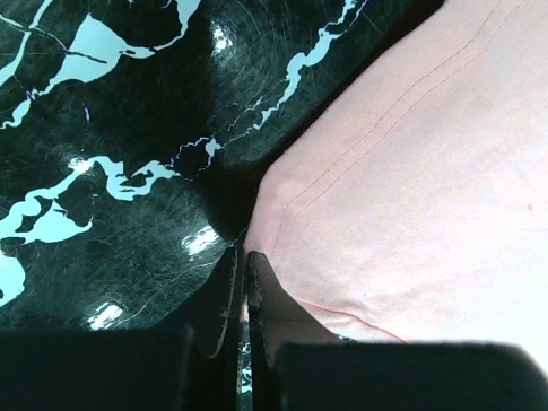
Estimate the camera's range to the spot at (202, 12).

11.9 centimeters.

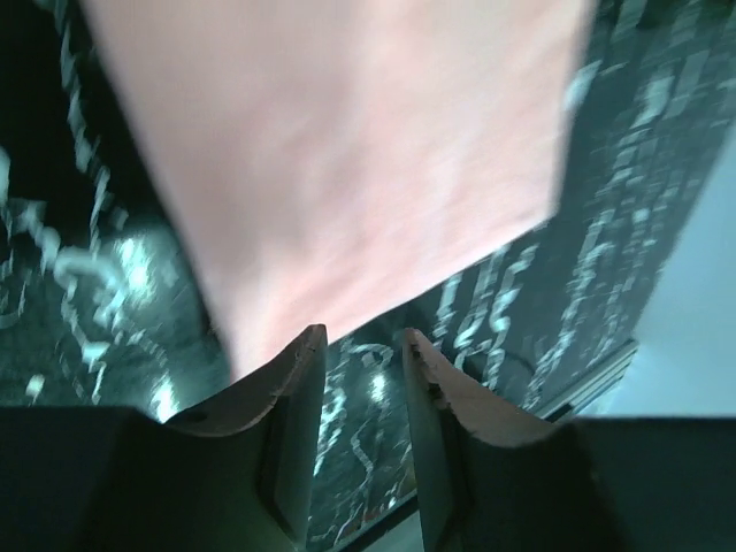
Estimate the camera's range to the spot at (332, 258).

20.9 centimeters.

